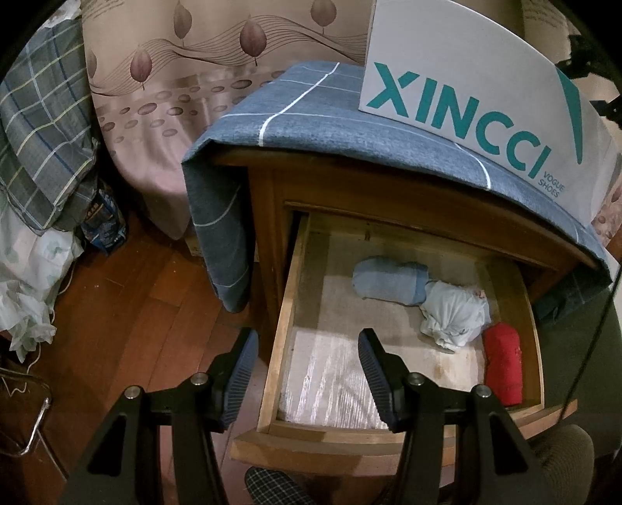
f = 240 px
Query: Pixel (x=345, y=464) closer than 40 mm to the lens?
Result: No
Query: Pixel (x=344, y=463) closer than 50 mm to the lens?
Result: No
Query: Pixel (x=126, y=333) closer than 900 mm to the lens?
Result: Yes
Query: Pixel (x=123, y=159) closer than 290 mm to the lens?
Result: No
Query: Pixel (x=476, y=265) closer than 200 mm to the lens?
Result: No
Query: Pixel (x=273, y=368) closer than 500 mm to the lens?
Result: Yes
